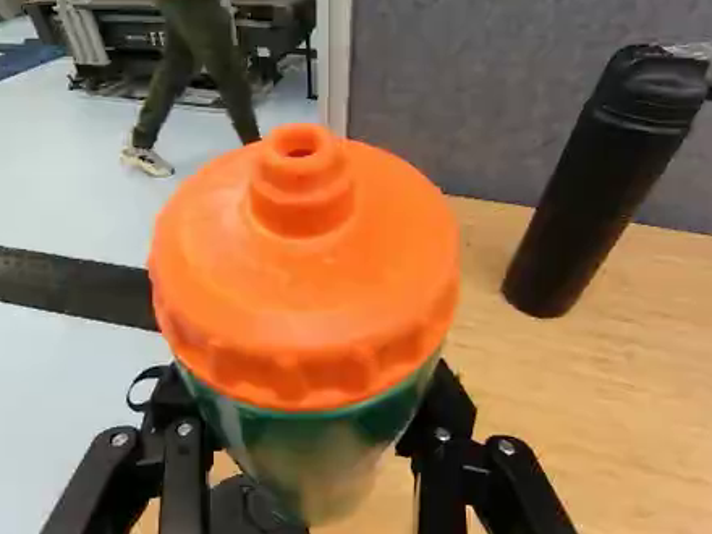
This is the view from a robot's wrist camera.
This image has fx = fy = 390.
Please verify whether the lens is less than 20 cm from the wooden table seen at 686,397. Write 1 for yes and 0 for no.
0
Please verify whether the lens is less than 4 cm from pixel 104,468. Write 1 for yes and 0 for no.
0
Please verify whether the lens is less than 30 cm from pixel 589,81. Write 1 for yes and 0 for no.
0
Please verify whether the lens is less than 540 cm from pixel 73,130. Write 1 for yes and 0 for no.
1
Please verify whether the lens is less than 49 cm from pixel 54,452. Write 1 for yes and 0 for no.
0
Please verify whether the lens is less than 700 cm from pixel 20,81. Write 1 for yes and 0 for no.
1
